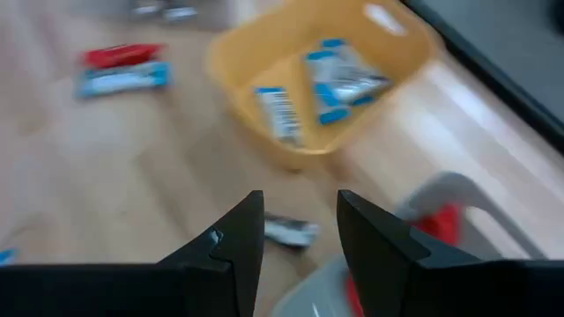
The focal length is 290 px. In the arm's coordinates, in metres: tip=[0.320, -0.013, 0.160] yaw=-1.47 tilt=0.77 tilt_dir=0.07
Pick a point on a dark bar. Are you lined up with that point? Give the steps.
Dark bar: at (286, 231)
Where the gripper would land if lowered straight down: (285, 250)
Gap right in the image ≈ 0.000 m
Gap up in the image ≈ 0.015 m
Image right, in the arm's axes = (cos(yaw), sin(yaw)) = (cos(-1.47), sin(-1.47)) = (0.101, -0.995)
Image up, in the arm's axes = (-sin(yaw), cos(yaw)) = (0.995, 0.101)
Move = gap right · image right + gap up · image up = 0.000 · (0.101, -0.995) + 0.015 · (0.995, 0.101) = (0.015, 0.002) m
Goal = tip + move = (0.320, -0.013) + (0.015, 0.002) = (0.335, -0.011) m
Distance to move = √(0.015² + 0.002²) = 0.015 m
Lined up (within 0.02 m)? 0.015 < 0.02, so yes
